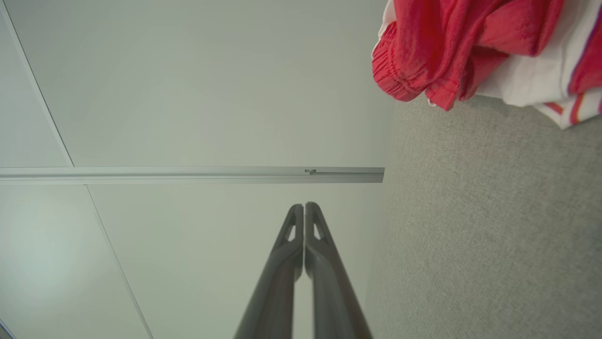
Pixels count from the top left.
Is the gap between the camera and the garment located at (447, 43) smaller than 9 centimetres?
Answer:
nope
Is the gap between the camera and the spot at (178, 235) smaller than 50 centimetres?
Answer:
nope
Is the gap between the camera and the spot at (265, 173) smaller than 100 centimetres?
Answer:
yep
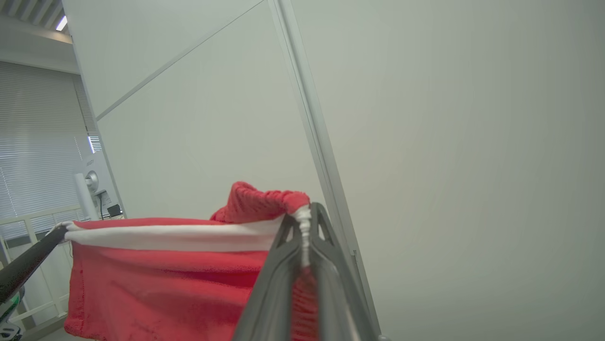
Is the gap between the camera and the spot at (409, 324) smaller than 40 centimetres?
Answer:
nope
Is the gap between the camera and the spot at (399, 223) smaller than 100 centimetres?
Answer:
yep
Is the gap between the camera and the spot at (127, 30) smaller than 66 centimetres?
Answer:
nope
